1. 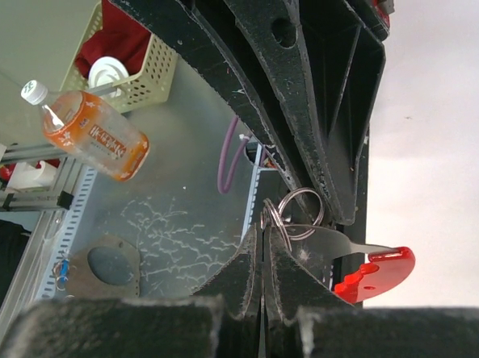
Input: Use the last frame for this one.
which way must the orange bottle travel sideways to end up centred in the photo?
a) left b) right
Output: b
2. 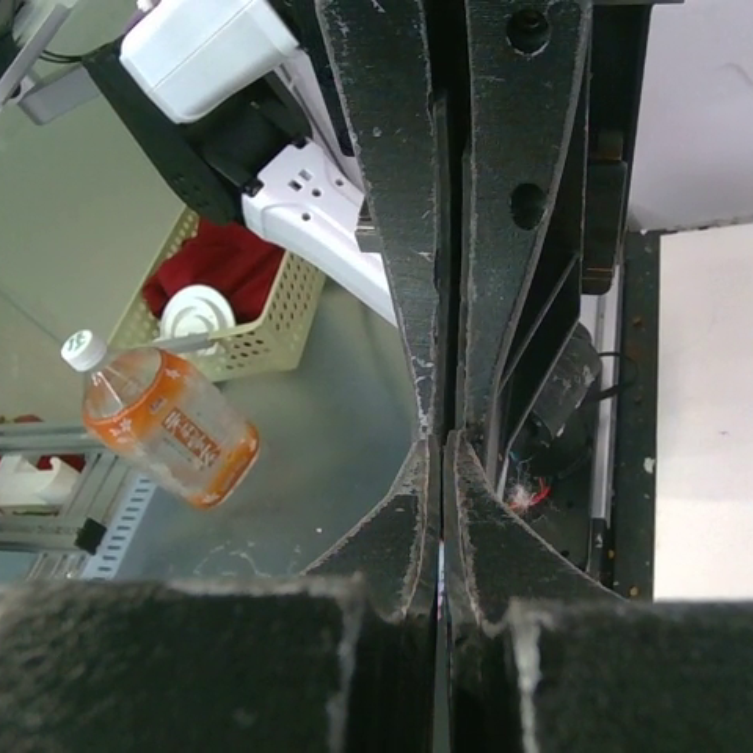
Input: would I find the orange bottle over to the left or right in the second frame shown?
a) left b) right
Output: a
